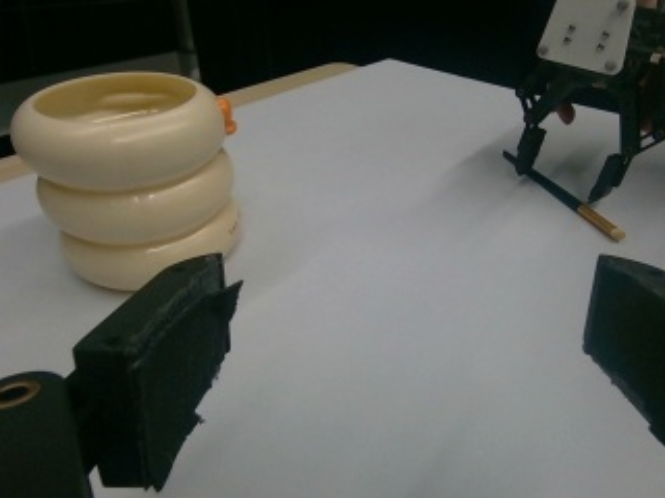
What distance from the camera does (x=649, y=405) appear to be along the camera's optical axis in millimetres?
76

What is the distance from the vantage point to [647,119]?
30.1cm

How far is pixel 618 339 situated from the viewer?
0.268 ft

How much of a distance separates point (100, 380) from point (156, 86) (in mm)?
258

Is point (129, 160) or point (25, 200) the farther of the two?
point (25, 200)

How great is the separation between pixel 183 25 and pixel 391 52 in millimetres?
822

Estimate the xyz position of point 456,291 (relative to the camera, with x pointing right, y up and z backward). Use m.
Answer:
(0.076, -0.026, -0.272)

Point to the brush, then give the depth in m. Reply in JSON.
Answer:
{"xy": [574, 202], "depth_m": 0.346}

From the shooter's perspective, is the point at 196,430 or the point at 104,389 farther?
the point at 196,430

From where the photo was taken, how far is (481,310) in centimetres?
25.9

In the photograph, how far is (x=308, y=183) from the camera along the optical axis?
0.378m

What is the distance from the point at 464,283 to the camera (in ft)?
0.911

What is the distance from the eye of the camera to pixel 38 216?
1.104 ft

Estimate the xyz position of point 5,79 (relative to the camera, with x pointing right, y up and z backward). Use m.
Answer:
(-1.030, 0.536, -1.505)

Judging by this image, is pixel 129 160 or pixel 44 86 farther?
pixel 44 86

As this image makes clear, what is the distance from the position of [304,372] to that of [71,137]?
0.153 meters

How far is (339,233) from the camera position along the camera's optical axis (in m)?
0.322

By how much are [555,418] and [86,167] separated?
248 millimetres
